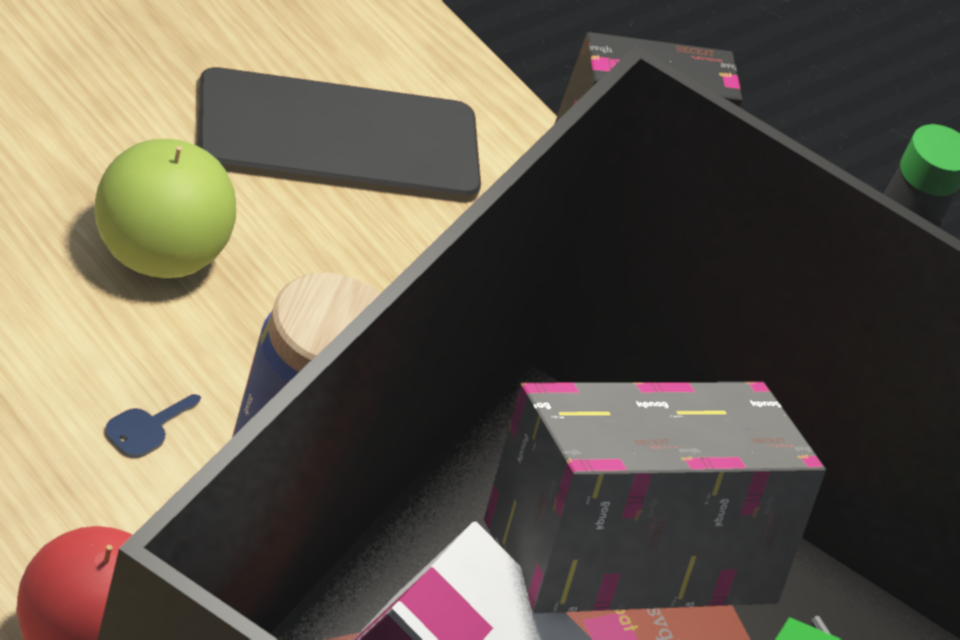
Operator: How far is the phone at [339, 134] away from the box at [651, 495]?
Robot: approximately 0.42 m
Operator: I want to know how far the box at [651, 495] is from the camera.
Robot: approximately 1.12 m
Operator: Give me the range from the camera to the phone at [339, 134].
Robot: approximately 1.47 m
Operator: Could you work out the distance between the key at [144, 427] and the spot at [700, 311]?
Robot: approximately 0.28 m
